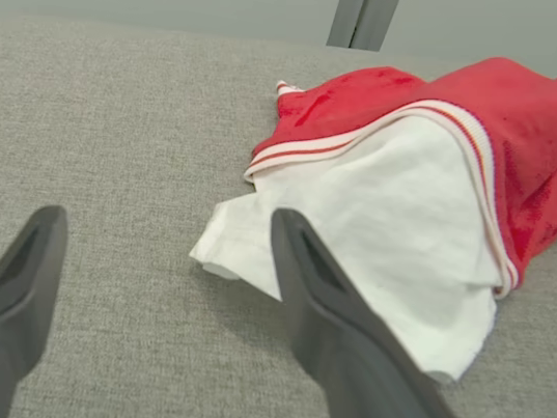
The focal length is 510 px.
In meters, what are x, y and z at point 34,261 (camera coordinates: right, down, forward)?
(-0.040, 0.009, 0.079)

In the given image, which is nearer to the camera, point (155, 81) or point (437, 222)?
point (437, 222)

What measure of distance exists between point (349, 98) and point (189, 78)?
0.321ft

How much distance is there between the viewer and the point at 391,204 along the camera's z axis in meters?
0.173

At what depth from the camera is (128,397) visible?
0.154 meters

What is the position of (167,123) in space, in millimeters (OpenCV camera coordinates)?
(-58, -46, 263)

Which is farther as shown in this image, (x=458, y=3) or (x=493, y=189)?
(x=458, y=3)

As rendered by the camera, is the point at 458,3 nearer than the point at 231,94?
No

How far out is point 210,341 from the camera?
0.575 feet

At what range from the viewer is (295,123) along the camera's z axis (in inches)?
10.54

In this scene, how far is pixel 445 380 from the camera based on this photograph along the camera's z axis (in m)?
0.171

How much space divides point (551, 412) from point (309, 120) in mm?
157

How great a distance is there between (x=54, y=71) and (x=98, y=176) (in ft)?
0.364

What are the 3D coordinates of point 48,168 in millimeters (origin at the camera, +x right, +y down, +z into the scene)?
(-106, -19, 218)

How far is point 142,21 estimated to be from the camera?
66.2cm

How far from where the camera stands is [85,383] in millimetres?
153

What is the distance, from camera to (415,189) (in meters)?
0.176

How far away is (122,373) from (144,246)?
0.055 m

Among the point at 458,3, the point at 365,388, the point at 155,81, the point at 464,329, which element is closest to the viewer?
the point at 365,388

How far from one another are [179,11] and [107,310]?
1.902 ft

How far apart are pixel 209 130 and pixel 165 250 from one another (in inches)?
3.55

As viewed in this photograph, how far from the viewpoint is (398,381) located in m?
0.074

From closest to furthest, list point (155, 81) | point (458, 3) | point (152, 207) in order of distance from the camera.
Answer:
point (152, 207), point (155, 81), point (458, 3)
